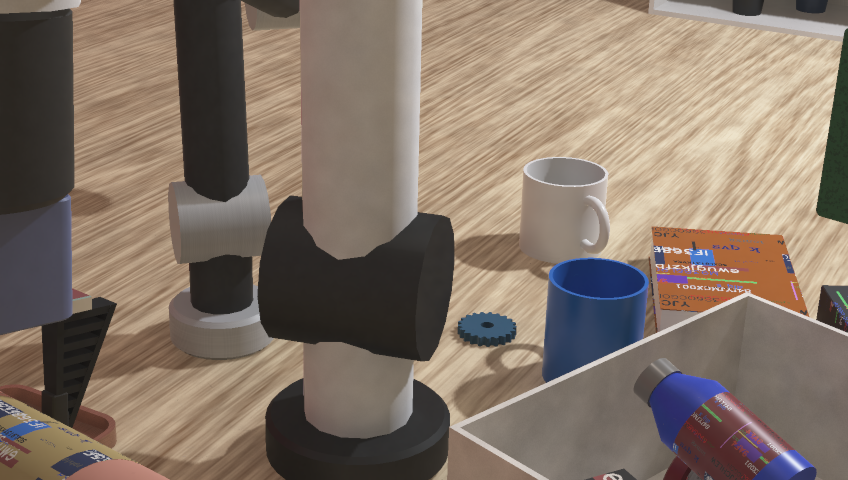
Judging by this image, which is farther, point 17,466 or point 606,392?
point 606,392

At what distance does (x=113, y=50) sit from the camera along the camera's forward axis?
1.995 meters

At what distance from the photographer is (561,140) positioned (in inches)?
66.22

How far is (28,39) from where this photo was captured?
447 millimetres

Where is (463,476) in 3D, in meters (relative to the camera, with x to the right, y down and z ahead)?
(0.024, 0.142, 0.827)

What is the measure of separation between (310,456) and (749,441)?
308 millimetres

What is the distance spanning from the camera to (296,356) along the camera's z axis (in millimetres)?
1154

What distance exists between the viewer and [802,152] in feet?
5.464

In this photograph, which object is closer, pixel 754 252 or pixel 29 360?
pixel 29 360

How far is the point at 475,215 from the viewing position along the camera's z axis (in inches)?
57.15

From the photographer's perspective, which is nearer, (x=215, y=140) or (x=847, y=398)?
(x=847, y=398)

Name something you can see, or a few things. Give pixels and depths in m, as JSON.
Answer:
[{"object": "gear", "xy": [487, 329], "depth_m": 1.191}, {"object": "book", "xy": [717, 272], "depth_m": 1.253}]

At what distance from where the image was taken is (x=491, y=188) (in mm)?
1526

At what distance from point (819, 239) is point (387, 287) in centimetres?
66.9

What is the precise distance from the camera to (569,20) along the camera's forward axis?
2230mm

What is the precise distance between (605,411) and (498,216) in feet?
1.787

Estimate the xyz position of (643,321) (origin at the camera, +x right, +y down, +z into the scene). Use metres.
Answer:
(0.175, 0.065, 1.099)

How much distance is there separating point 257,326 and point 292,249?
0.764ft
